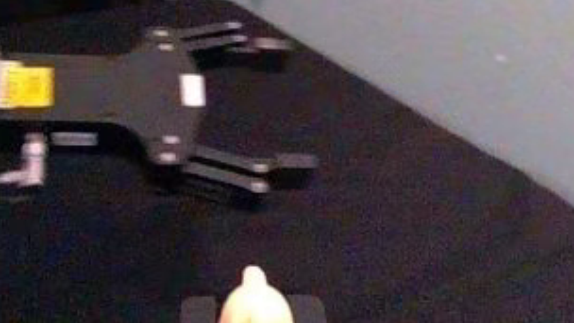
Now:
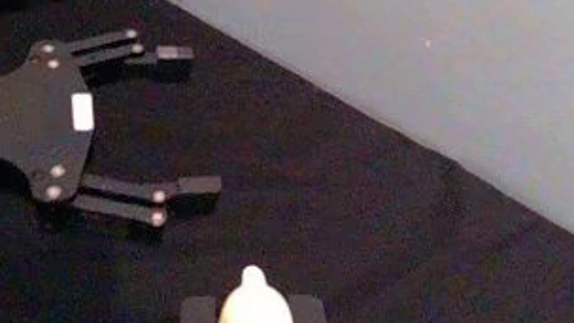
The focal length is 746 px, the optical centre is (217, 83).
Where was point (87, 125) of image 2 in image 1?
[198, 102]
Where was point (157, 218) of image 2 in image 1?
[258, 186]
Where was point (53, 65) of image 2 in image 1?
[165, 48]
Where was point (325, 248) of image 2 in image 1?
[395, 241]
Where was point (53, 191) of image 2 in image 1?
[167, 157]
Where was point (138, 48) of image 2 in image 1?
[240, 38]
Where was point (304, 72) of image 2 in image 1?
[376, 81]
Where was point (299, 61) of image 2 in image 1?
[371, 70]
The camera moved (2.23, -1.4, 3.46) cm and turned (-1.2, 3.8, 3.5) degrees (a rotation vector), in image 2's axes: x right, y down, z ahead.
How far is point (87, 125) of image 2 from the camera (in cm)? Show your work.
In image 1: (198, 102)
Lens distortion: small
Corrected for the turn = (198, 102) rotated by (1.2, -3.8, -3.5) degrees = (149, 89)
Shift in x = 149 − 87 = 62 px
Pixels from centre = 149 − 217 = -68 px
Depth = (focal length × move right − pixels from centre × move ahead) / shift = (746 × 2.23 − (-68) × 3.46) / 62 = (1663.58 − (-235.28)) / 62 = 1898.86 / 62 = 30.6 cm
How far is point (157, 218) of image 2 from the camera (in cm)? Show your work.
In image 1: (258, 186)
Lens distortion: small
Corrected for the turn = (258, 186) rotated by (1.2, -3.8, -3.5) degrees = (214, 169)
Shift in x = 214 − 157 = 57 px
Pixels from centre = 214 − 217 = -3 px
Depth = (focal length × move right − pixels from centre × move ahead) / shift = (746 × 2.23 − (-3) × 3.46) / 57 = (1663.58 − (-10.38)) / 57 = 1673.96 / 57 = 29.4 cm
